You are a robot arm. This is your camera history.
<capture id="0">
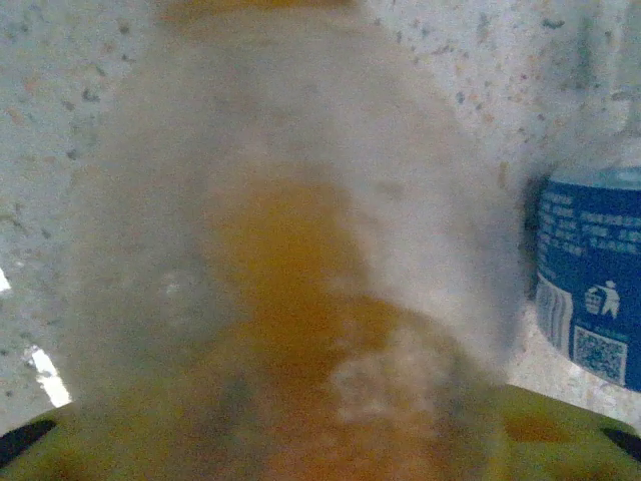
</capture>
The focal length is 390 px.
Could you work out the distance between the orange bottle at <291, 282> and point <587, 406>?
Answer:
about 13.8 centimeters
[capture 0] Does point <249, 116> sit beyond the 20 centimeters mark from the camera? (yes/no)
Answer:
no
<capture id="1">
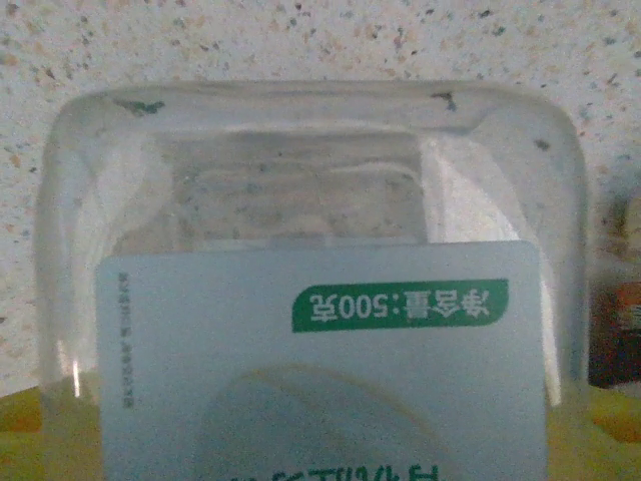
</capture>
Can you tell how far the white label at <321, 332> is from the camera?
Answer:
about 5.4 centimeters
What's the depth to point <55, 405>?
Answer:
about 6.8 centimeters
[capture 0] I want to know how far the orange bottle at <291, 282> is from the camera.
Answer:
about 9.7 centimeters
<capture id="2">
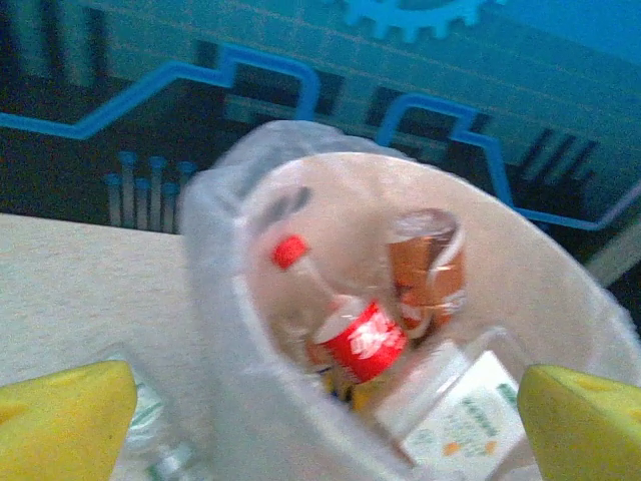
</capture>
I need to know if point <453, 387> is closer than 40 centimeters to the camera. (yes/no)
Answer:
yes
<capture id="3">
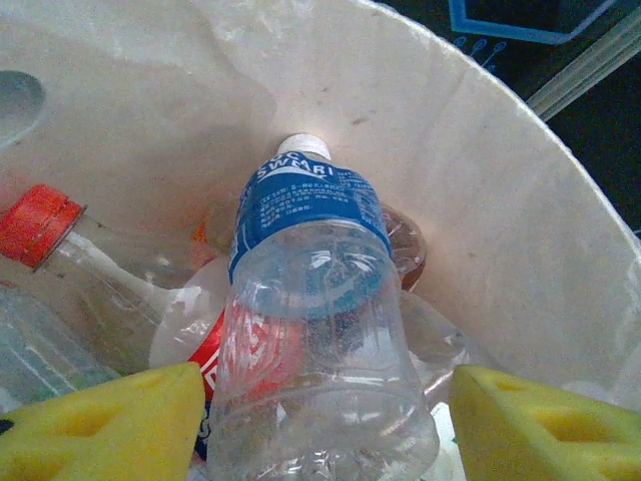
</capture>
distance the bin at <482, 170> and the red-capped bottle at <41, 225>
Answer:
about 17.8 centimeters
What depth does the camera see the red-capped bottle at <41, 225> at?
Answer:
about 14.1 centimeters
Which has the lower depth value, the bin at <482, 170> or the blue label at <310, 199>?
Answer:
the blue label
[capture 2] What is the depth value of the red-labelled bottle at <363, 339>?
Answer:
about 30.2 centimeters
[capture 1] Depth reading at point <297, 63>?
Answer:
about 11.3 centimeters
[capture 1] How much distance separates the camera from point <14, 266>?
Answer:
about 10.7 centimeters
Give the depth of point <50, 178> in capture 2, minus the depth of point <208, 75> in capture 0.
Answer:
42.8 centimeters
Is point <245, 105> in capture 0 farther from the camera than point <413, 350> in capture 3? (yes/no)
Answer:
no
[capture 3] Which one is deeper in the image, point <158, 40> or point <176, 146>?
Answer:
point <176, 146>
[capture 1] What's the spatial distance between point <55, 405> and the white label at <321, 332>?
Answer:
about 5.1 centimeters
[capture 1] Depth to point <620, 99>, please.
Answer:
about 12.3 centimeters
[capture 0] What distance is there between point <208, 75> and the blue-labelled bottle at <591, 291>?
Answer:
about 10.1 centimeters
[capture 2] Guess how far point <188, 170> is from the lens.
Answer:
about 53.0 centimeters
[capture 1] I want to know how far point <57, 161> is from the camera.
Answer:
about 10.6 centimeters
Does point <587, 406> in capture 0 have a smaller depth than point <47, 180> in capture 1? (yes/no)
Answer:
no
